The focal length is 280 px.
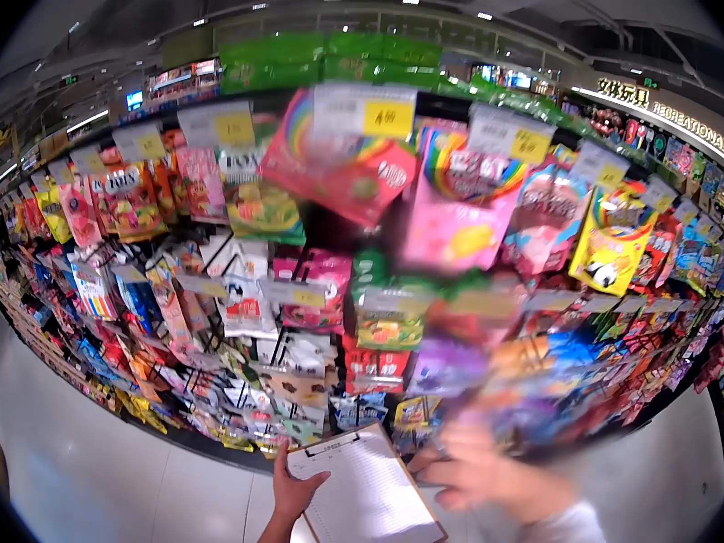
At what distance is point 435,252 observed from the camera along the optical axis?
319mm

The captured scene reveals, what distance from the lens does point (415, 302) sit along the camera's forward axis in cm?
40.0

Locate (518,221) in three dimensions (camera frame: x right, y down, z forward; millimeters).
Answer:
(213, -67, 332)

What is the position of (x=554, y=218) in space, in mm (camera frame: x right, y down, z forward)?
(255, -71, 300)

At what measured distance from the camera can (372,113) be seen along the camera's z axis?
191mm

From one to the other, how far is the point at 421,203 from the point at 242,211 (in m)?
0.220

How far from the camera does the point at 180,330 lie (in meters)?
0.438

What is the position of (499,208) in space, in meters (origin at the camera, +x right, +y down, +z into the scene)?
(0.162, -0.074, 0.296)

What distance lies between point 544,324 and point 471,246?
333 millimetres

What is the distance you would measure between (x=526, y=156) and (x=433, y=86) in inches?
17.89

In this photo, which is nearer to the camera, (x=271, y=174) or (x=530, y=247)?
(x=271, y=174)

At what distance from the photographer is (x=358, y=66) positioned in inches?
20.24

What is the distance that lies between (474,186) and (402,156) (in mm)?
88

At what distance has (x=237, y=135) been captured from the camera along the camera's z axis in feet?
0.672

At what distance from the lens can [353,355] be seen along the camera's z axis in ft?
1.872

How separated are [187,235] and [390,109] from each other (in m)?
0.461

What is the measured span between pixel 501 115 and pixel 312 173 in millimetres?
193

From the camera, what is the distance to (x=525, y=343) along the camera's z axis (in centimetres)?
45.9

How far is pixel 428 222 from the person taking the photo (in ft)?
0.987
